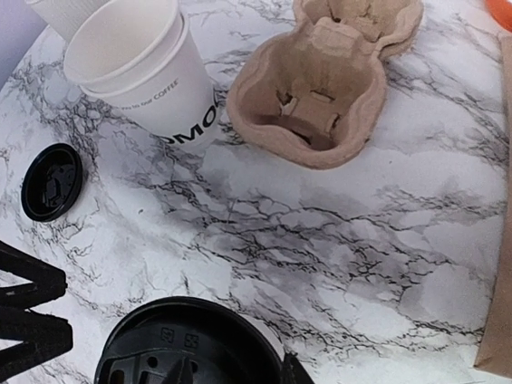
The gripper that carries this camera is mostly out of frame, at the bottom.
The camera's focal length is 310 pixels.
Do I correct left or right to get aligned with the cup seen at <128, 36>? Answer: left
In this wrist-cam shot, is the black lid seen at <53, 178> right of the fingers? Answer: No
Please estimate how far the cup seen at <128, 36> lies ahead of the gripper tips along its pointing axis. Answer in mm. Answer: 131
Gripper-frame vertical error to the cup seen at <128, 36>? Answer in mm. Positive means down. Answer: -114
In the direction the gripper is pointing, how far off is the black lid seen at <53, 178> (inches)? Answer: 9
